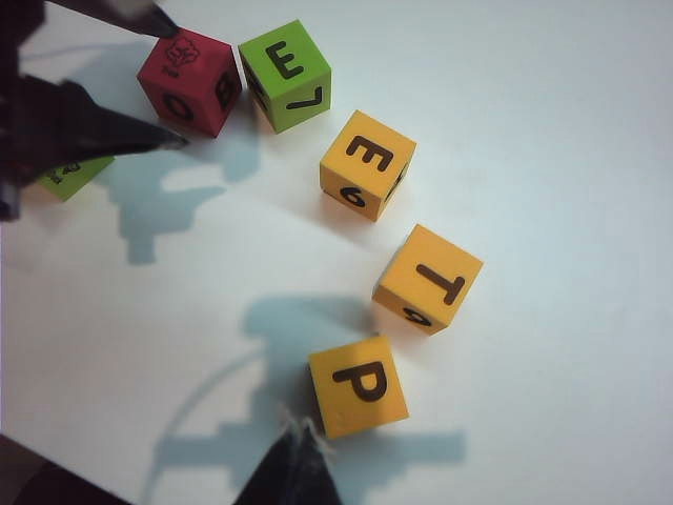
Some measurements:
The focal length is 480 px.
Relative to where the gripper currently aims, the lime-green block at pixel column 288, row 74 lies 36 mm left and 9 mm up.
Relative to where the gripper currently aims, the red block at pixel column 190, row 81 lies 104 mm left and 6 mm up.
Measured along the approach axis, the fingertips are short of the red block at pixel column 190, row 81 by 288 mm.
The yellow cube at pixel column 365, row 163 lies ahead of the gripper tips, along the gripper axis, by 249 mm.
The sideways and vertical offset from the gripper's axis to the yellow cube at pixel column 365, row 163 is 19 mm right and 39 mm down.
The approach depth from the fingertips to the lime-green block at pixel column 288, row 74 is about 300 mm.
